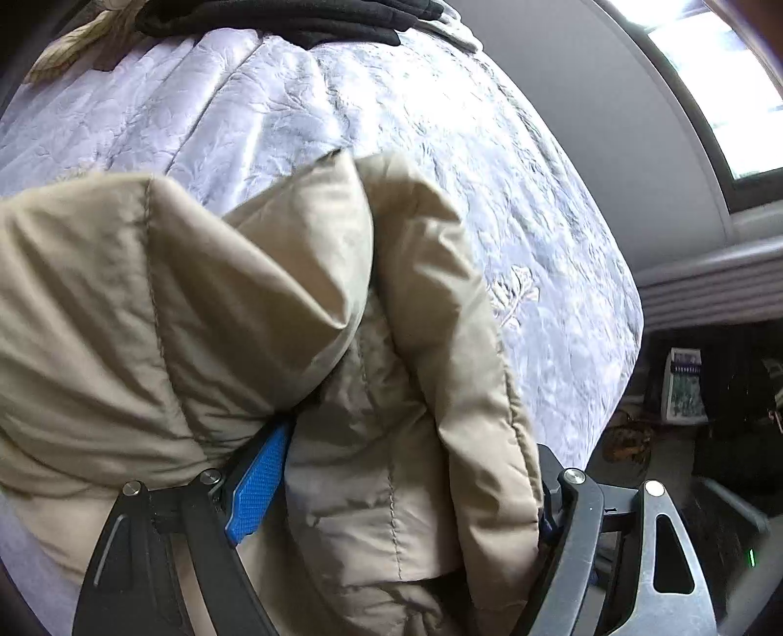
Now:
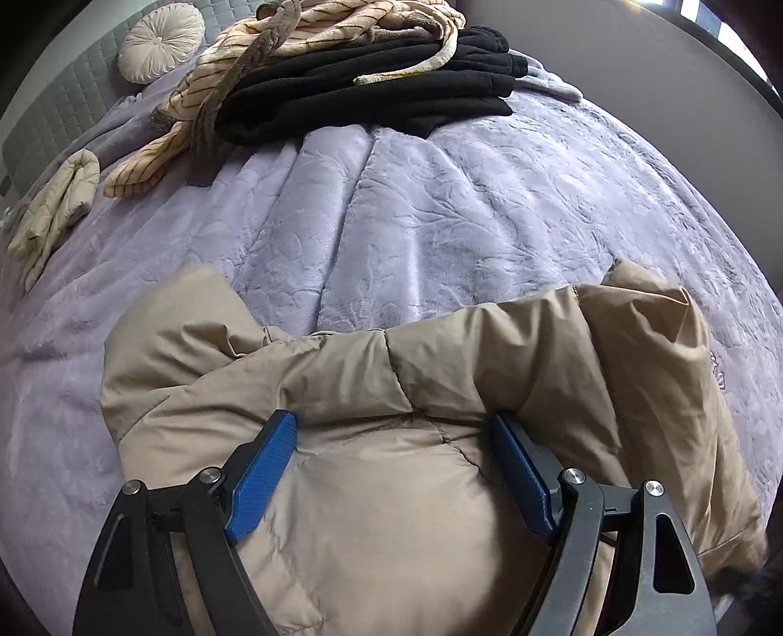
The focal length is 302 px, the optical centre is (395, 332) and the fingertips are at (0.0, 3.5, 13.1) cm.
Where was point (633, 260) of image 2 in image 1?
[455, 171]
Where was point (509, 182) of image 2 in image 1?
[361, 92]
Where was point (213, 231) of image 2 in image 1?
[105, 106]
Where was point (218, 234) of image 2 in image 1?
[109, 109]
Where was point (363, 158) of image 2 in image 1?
[244, 57]
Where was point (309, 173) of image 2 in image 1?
[195, 63]
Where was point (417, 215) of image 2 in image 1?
[269, 104]
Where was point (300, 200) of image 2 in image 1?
[181, 83]
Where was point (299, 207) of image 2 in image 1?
[178, 89]
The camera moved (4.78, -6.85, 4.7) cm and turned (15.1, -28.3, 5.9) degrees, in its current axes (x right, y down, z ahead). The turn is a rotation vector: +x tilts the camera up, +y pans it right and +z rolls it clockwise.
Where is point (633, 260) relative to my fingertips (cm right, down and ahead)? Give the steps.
Same point in image 1: (455, 171)
Lens distortion: too large to triangulate
Depth ~ 21.8 cm
Right of the camera ~ 22.9 cm
Down from the camera ~ -7.0 cm
From the fingertips = (right, down, depth) - fingertips = (22.9, -7.0, 21.8) - (0.0, 3.5, 13.1) = (22.9, -10.5, 8.7) cm
Between the fingers? no
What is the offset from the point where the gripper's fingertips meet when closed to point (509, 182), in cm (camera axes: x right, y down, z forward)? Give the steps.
Same point in image 1: (361, 92)
Lens distortion: too large to triangulate
Depth ~ 25.7 cm
Right of the camera ~ 11.3 cm
Down from the camera ~ -14.9 cm
From the fingertips = (right, down, depth) - fingertips = (11.3, -14.9, 25.7) - (0.0, 3.5, 13.1) = (11.3, -18.4, 12.6) cm
Between the fingers? no
